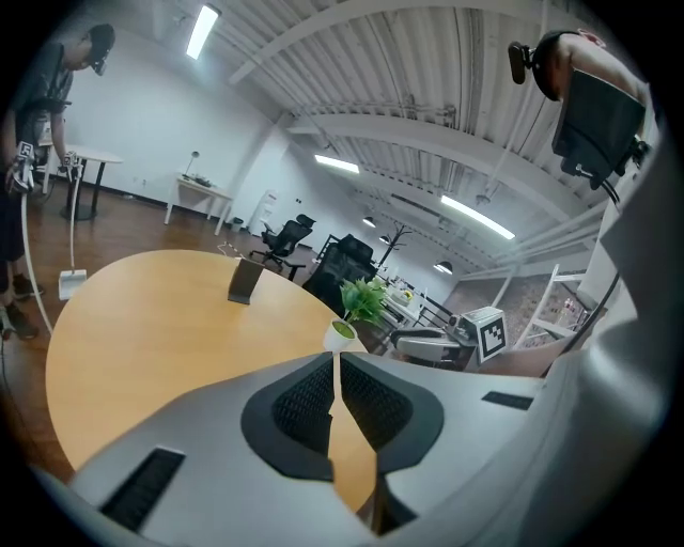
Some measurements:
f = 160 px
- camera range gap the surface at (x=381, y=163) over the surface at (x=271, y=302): 8.9 ft
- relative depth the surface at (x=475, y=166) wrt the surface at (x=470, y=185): -2.6 ft
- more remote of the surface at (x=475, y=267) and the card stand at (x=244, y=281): The surface at (x=475, y=267)
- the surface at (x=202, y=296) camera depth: 1.4 ft
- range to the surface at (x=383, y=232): 16.6 ft
